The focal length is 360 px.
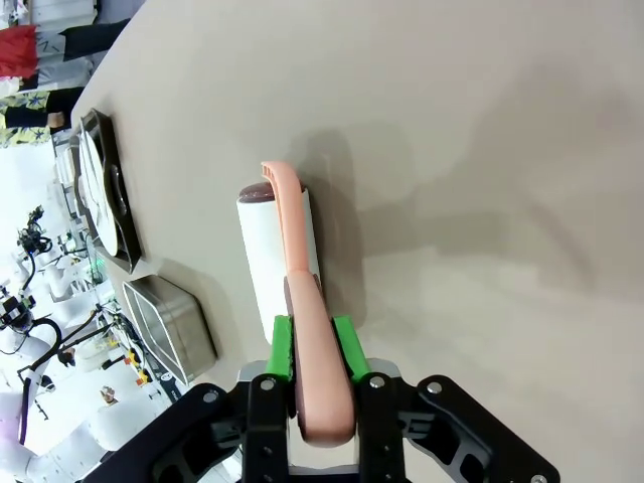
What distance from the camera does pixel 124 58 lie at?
15.08 inches

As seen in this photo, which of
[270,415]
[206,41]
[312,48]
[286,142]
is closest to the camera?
[270,415]

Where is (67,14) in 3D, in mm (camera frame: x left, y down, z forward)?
(2637, -2415, 2521)

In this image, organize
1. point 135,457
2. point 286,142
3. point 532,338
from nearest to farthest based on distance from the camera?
point 135,457, point 532,338, point 286,142

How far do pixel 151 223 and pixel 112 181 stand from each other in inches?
5.59

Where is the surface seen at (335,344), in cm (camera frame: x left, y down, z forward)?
(-0.5, 3.7, 13.7)

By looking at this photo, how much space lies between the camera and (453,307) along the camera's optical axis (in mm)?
186

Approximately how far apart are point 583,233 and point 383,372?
0.100 m

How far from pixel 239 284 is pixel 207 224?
0.067 metres

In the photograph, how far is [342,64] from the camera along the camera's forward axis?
0.591 feet

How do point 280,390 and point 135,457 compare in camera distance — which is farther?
point 280,390

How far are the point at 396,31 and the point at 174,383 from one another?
98.7 cm

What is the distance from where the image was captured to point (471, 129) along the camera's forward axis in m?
0.146

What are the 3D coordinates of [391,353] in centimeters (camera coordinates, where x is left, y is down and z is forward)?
(-4.5, 6.9, 23.0)

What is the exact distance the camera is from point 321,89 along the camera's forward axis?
196mm

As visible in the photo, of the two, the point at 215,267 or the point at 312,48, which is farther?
the point at 215,267

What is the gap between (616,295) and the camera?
12.1 cm

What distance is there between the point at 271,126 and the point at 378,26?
10.4 centimetres

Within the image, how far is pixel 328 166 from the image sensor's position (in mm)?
213

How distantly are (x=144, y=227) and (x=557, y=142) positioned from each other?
20.88 inches

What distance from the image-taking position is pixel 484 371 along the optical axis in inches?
7.20

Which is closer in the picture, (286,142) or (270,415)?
(270,415)

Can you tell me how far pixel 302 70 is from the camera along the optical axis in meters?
0.200
